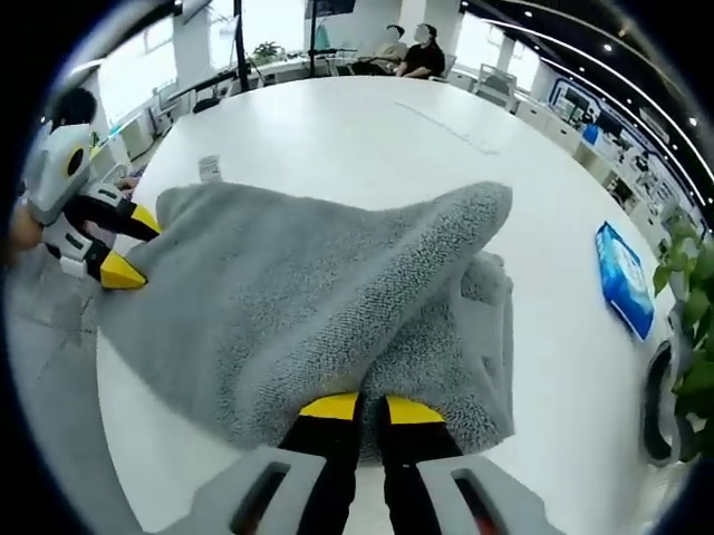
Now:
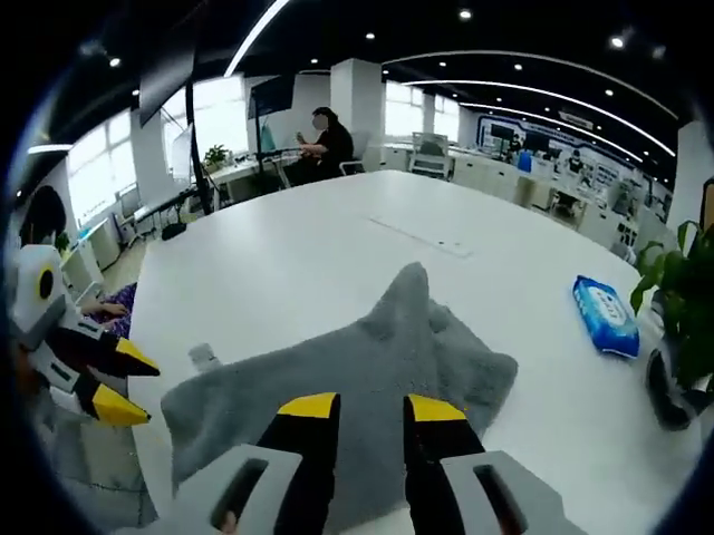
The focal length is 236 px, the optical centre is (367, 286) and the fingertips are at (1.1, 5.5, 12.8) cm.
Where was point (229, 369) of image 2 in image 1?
[225, 186]
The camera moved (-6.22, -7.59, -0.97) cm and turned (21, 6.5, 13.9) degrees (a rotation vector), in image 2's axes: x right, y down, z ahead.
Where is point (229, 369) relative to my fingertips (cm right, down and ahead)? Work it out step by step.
Match in image 1: (225, 186)
Lens distortion: too large to triangulate
Estimated depth ≈ 20.7 cm
Right of the camera ≈ -14.5 cm
Down from the camera ≈ 8.7 cm
Offset = (right, down, depth) - fingertips = (-14.5, 8.7, 20.7) - (1.1, 5.5, 12.8) = (-15.6, 3.2, 7.9) cm
Between the fingers? no
